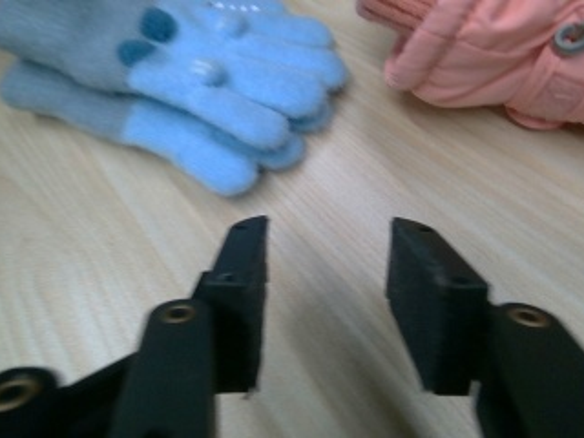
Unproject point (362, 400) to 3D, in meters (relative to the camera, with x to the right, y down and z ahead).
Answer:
(0.019, 0.049, 0.107)

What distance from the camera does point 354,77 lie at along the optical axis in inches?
6.33

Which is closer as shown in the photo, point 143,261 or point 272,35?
point 143,261

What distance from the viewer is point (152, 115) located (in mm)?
146

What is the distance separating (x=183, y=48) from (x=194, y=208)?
0.06 m

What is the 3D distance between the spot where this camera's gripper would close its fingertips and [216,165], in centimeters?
4.8

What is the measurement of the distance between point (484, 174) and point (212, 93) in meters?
0.10

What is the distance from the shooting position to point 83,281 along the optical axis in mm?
133

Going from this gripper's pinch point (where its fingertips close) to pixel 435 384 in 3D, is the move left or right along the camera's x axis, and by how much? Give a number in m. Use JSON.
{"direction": "right", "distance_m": 0.018}

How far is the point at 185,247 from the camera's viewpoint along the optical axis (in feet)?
0.44

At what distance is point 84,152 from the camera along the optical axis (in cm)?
15.9

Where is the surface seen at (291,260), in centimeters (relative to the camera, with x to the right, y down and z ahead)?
(0.0, 1.3, 12.8)

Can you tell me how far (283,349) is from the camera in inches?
4.54

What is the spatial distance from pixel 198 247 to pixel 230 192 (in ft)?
0.07

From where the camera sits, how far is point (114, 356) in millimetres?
119

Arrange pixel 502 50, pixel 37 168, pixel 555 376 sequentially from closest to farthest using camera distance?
pixel 555 376 < pixel 502 50 < pixel 37 168

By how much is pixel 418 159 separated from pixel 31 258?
0.463 feet

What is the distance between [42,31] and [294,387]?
149mm

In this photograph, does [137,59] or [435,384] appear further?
[137,59]

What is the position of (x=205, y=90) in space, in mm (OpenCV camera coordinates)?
(-30, -45, 138)

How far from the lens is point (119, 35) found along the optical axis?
144 mm

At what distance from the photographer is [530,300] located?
114 mm

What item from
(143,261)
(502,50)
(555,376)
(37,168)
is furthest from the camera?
(37,168)

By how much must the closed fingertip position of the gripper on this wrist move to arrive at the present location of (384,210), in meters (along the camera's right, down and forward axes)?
(0.022, -0.009, 0.020)

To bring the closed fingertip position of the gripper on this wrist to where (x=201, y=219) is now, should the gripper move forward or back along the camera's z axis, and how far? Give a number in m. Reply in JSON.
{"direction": "forward", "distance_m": 0.026}

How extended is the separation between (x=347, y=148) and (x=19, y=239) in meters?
0.12

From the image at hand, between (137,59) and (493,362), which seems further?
(137,59)
